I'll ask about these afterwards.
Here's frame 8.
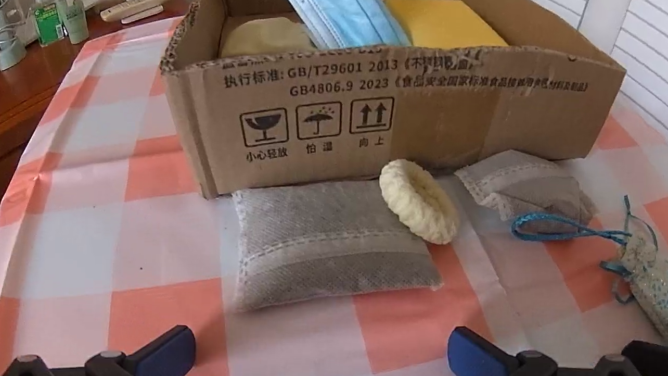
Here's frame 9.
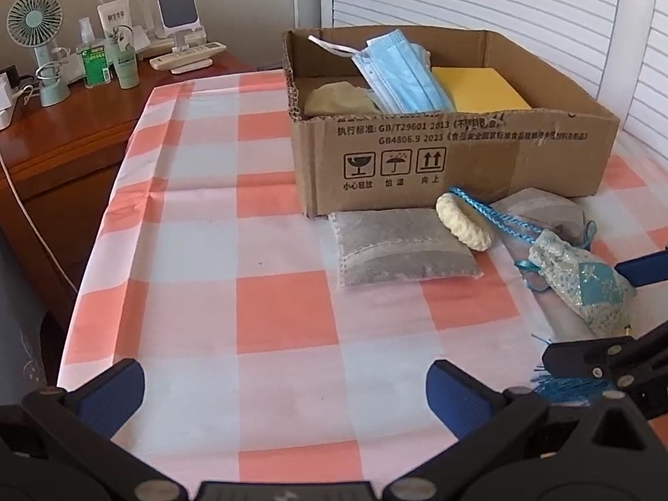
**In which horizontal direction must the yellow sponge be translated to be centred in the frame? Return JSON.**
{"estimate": "left"}

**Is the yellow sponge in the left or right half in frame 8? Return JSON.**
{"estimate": "right"}

